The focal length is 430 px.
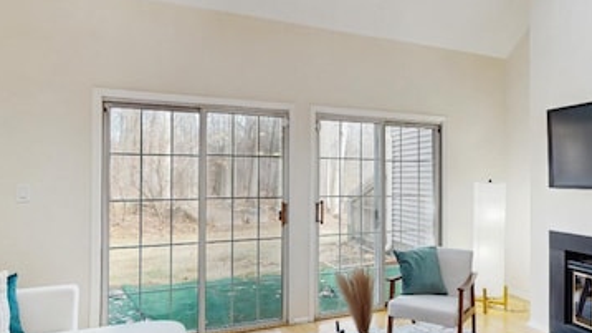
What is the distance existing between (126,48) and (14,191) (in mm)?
1348

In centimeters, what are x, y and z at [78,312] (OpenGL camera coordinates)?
(-162, -112, -358)

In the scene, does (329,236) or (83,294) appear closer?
(83,294)

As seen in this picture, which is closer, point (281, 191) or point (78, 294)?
point (78, 294)

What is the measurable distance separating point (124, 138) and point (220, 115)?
0.78m

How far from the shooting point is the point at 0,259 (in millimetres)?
3493

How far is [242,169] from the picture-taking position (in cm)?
404

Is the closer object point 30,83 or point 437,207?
point 30,83

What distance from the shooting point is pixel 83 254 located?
364 cm

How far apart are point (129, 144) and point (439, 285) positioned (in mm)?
2817

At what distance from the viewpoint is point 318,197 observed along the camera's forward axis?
422 centimetres

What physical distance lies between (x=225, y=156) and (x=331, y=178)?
1038 mm

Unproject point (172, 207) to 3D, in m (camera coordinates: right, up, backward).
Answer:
(-1.00, -0.36, -3.86)

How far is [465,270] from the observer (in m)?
3.56

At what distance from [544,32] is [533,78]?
0.40m

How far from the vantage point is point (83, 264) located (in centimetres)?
365

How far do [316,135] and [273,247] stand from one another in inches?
45.1

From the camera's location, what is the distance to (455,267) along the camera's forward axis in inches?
141

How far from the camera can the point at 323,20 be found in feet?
13.6

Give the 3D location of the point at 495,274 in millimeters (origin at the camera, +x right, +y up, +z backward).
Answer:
(2125, -1144, -4303)

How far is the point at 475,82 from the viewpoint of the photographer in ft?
15.6
